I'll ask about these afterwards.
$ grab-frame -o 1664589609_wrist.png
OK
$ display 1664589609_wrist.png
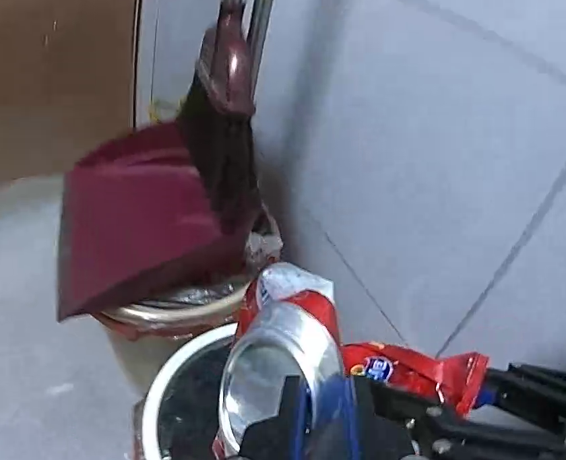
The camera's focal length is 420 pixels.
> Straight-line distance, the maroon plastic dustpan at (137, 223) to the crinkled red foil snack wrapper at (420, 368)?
Straight-line distance, the maroon plastic dustpan at (137, 223) to the crinkled red foil snack wrapper at (420, 368): 38.3 centimetres.
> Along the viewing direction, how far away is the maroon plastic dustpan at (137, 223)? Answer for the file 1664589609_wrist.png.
The maroon plastic dustpan at (137, 223) is at a depth of 47.8 centimetres.
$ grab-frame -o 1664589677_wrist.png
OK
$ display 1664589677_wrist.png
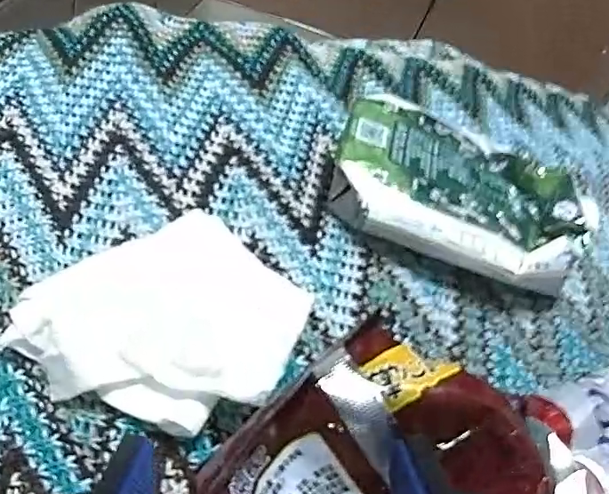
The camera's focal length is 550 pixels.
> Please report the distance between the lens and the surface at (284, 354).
In camera coordinates, the surface at (284, 354) has a depth of 14.7 centimetres.
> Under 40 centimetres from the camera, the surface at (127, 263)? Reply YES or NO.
YES
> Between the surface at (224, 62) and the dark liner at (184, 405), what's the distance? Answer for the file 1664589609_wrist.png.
The distance separating the surface at (224, 62) and the dark liner at (184, 405) is roughly 34.4 centimetres.
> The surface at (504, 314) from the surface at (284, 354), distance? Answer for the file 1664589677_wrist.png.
The vector from the surface at (504, 314) to the surface at (284, 354) has a length of 10.6 centimetres.
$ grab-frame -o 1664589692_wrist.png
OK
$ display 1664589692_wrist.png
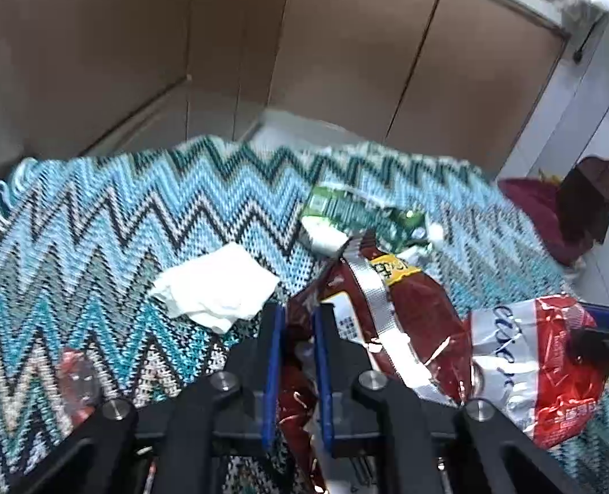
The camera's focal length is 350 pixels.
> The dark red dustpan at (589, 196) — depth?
The distance between the lens and the dark red dustpan at (589, 196) is 63.2 centimetres.
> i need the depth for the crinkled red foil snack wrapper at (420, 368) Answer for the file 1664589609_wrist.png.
The crinkled red foil snack wrapper at (420, 368) has a depth from the camera of 19.4 centimetres.
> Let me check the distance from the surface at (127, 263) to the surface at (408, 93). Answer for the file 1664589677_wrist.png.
The 3D distance between the surface at (127, 263) and the surface at (408, 93) comes to 19.6 centimetres.
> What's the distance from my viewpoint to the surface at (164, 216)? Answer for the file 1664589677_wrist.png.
The surface at (164, 216) sits 18.4 centimetres from the camera.
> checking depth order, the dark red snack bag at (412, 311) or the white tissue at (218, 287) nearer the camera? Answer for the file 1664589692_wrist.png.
Looking at the dark red snack bag at (412, 311) and the white tissue at (218, 287), the camera sits closer to the dark red snack bag.
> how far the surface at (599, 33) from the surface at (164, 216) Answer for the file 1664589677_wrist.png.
From the surface at (599, 33) to the surface at (164, 216) it is 113.3 centimetres.
